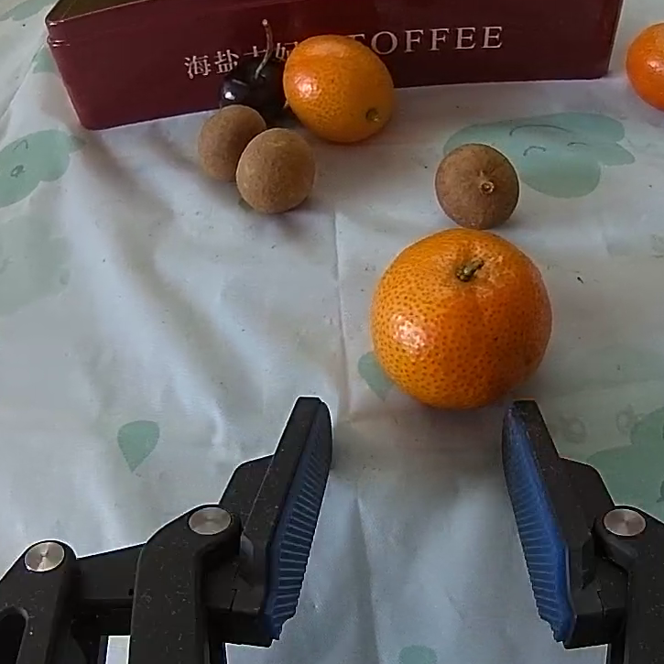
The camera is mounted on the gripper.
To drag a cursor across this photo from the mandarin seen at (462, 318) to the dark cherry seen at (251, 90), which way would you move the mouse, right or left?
Left.

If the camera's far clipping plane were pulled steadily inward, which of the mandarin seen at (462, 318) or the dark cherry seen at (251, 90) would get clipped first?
The dark cherry.

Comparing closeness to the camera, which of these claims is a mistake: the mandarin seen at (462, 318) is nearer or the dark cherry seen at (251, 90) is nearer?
The dark cherry is nearer.

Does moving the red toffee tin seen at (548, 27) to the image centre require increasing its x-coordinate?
No.

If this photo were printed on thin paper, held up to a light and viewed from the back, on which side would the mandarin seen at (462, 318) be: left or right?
Left.

